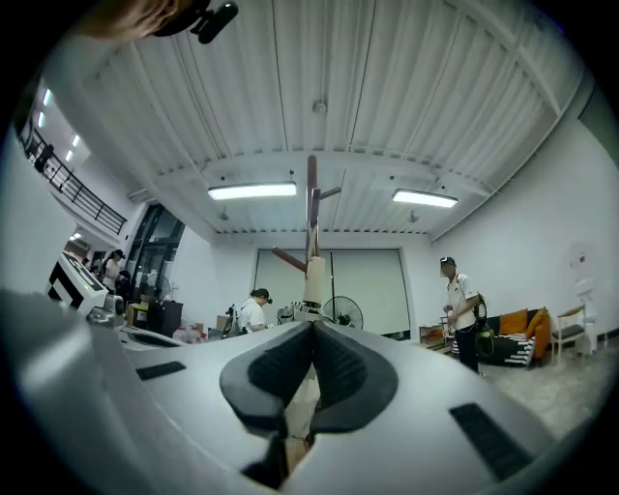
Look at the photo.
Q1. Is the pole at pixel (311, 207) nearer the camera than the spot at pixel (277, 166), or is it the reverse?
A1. pole at pixel (311, 207)

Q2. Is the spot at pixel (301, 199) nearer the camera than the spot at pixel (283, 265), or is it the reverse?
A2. spot at pixel (301, 199)

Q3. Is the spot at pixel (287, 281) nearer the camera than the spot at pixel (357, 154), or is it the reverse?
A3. spot at pixel (357, 154)

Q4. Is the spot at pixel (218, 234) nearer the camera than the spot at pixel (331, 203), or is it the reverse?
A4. spot at pixel (331, 203)

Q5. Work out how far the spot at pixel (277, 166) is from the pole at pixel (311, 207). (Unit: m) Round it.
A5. 2.0

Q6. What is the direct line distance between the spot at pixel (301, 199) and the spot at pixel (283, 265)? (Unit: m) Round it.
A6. 1.9

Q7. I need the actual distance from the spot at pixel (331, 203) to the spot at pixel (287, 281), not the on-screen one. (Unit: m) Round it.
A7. 2.3

